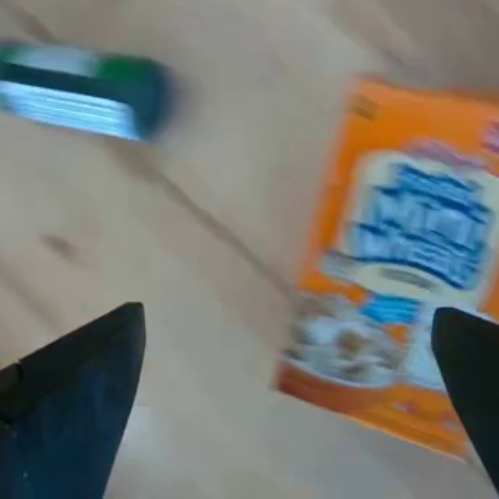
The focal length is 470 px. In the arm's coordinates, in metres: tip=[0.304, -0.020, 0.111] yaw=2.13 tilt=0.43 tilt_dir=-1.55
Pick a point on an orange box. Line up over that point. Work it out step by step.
Orange box: pixel (451, 173)
Spot straight below the gripper: (341, 274)
Gap right in the picture ≈ 0.034 m
Gap up in the picture ≈ 0.035 m
Picture right, in the arm's axes = (cos(yaw), sin(yaw)) = (cos(2.13), sin(2.13)) = (-0.531, 0.848)
Picture up, in the arm's axes = (-sin(yaw), cos(yaw)) = (-0.848, -0.531)
Move = gap right * picture right + gap up * picture up = 0.034 * (-0.531, 0.848) + 0.035 * (-0.848, -0.531) = (-0.048, 0.010) m
Target = tip + move = (0.304, -0.020) + (-0.048, 0.010) = (0.256, -0.010) m
Distance to move = sqrt((-0.048)^2 + 0.010^2) = 0.049 m
Lined up before moving (within 0.02 m)? 0.049 >= 0.02, so no
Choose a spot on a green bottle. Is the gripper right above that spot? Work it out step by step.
Green bottle: pixel (74, 87)
Spot straight below the gripper: (341, 274)
Gap right in the picture ≈ -0.113 m
Gap up in the picture ≈ 0.072 m
Picture right, in the arm's axes = (cos(yaw), sin(yaw)) = (cos(2.13), sin(2.13)) = (-0.531, 0.848)
Picture up, in the arm's axes = (-sin(yaw), cos(yaw)) = (-0.848, -0.531)
Move = gap right * picture right + gap up * picture up = -0.113 * (-0.531, 0.848) + 0.072 * (-0.848, -0.531) = (-0.001, -0.134) m
Target = tip + move = (0.304, -0.020) + (-0.001, -0.134) = (0.303, -0.154) m
Distance to move = sqrt((-0.001)^2 + (-0.134)^2) = 0.134 m
Lined up (within 0.02 m)? 0.134 >= 0.02, so no
